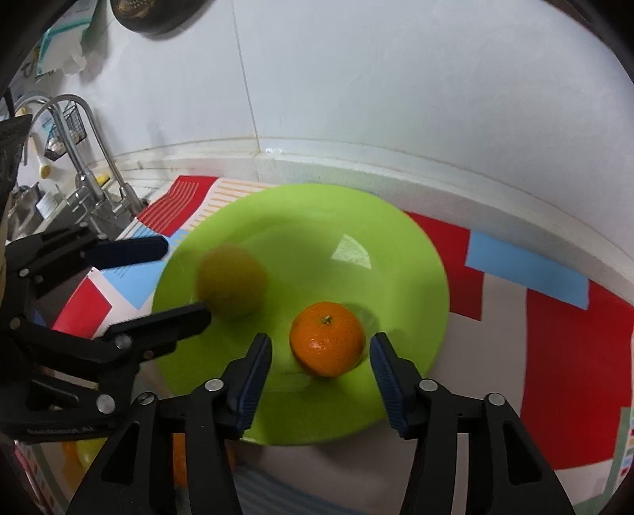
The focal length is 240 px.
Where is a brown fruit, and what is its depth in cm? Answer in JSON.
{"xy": [232, 280], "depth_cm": 13.6}
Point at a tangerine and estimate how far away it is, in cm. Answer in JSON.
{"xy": [327, 344], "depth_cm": 11.6}
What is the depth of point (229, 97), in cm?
20.5
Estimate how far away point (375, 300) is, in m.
0.161
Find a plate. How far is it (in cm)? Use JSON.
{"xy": [357, 222], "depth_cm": 20.2}
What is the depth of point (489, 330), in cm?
14.5
